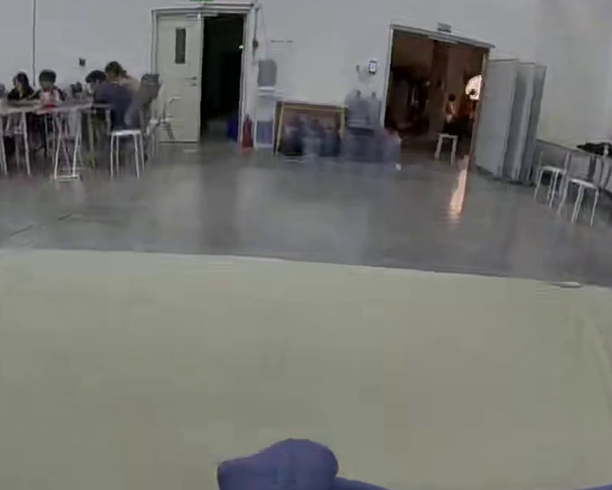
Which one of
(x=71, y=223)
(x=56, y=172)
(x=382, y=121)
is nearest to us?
(x=71, y=223)

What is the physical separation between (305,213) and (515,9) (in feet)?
18.680

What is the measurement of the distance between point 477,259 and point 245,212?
170.9 centimetres

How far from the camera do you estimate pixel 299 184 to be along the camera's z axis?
4536 millimetres

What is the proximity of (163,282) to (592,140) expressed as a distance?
27.621ft

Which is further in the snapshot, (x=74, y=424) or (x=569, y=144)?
(x=569, y=144)

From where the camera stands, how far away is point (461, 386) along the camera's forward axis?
688 millimetres

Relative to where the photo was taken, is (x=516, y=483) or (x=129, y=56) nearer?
(x=516, y=483)

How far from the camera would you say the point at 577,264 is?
3.091 metres

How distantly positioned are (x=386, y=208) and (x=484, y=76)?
410.1 cm

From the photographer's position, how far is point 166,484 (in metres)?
0.451

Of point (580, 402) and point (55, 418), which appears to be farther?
point (580, 402)

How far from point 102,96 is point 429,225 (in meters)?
3.630

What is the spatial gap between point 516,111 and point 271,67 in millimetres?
3572

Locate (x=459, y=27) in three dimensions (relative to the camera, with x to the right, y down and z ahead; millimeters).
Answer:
(2392, -3451, 6325)

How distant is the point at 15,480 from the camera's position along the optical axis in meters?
0.408

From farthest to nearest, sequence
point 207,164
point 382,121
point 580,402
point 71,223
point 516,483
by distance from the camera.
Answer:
1. point 382,121
2. point 207,164
3. point 71,223
4. point 580,402
5. point 516,483

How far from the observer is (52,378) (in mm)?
602

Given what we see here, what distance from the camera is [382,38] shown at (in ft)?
20.732

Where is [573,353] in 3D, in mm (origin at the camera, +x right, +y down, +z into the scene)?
(562, 211, 813)

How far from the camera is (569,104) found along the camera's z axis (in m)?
6.790

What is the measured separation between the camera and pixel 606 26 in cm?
630.1

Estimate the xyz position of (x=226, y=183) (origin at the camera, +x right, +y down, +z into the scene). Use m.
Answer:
(-0.768, -0.612, 4.319)
